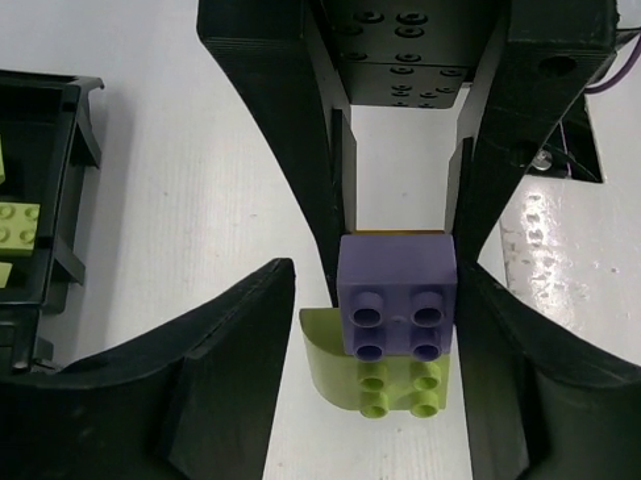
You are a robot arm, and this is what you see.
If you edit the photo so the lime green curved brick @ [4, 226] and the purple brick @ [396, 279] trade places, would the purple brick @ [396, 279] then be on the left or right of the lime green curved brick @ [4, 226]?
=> left
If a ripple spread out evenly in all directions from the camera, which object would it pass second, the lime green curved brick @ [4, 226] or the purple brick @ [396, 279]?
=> the lime green curved brick
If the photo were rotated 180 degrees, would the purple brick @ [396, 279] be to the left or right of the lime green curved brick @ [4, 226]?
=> left
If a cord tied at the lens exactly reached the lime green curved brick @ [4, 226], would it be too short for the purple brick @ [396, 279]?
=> no
